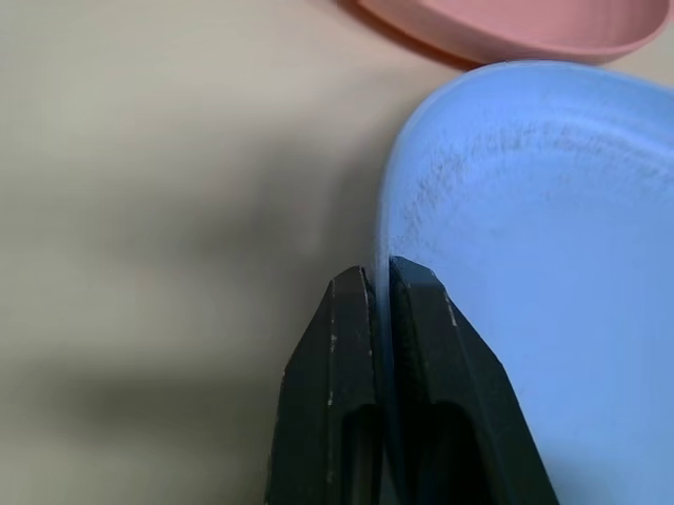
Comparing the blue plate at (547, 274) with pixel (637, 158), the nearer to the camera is the blue plate at (547, 274).
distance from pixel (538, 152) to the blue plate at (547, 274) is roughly 4.6 centimetres
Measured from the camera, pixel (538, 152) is 14.3 centimetres away.
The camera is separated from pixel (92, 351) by 9.3 centimetres.
